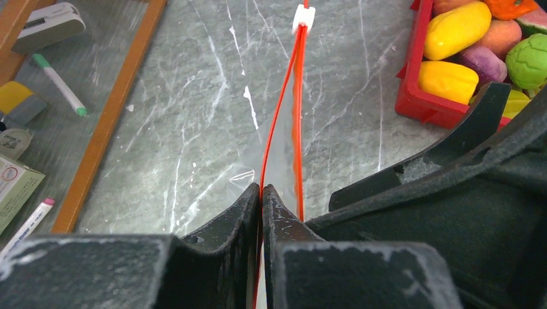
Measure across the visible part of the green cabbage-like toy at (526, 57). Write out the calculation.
Physical size ≈ 6.8 cm
Endpoints: (526, 38), (526, 89)
Size in the image = 89 - 38 = 51 px
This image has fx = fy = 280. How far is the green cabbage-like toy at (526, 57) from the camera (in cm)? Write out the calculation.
Depth = focal length · physical size / size in the image = 280 · 6.8 / 51 = 37.3 cm
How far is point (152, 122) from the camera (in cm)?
41.4
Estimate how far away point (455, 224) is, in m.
0.088
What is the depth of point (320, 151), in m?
0.414
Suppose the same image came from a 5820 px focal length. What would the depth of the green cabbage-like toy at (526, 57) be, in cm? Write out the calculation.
Depth = focal length · physical size / size in the image = 5820 · 6.8 / 51 = 776.0 cm
